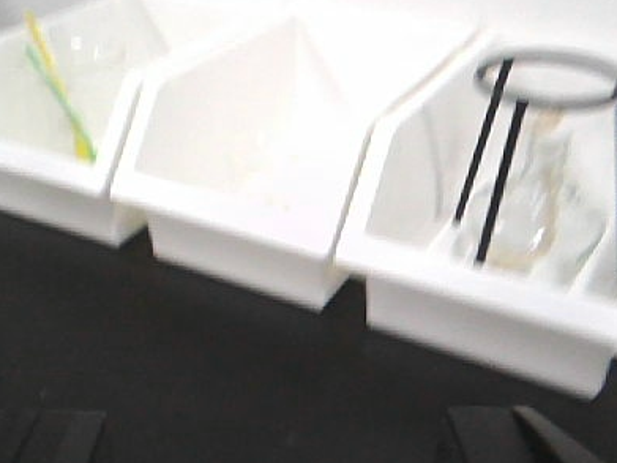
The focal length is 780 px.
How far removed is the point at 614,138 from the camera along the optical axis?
18.65 inches

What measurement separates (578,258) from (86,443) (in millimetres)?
418

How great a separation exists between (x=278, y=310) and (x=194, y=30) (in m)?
0.309

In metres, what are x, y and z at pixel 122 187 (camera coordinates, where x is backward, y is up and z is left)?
(-0.486, 0.028, 0.116)

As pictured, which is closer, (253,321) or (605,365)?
(605,365)

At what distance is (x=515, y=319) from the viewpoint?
0.407 meters

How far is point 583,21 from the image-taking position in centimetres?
54.6

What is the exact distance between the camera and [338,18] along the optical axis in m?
0.617

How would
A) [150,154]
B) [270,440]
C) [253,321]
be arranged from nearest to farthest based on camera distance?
[270,440], [253,321], [150,154]

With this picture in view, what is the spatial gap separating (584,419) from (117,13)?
49.0 centimetres

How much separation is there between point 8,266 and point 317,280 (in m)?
0.219

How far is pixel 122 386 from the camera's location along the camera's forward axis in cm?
41.5

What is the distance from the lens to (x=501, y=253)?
46.1 cm

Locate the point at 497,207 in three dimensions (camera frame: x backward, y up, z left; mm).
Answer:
(-441, 13, -105)

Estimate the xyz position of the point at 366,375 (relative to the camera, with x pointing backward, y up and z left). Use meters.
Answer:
(-0.426, -0.078, -0.032)

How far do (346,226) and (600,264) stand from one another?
0.185 meters

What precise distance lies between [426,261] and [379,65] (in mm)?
252

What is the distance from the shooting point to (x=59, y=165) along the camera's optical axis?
509 mm

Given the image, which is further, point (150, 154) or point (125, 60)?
point (125, 60)

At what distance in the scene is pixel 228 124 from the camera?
571mm

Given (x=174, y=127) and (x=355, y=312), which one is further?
(x=174, y=127)

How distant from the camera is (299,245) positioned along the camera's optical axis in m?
0.433

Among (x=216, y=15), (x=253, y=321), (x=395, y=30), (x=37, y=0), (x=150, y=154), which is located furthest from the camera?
(x=37, y=0)
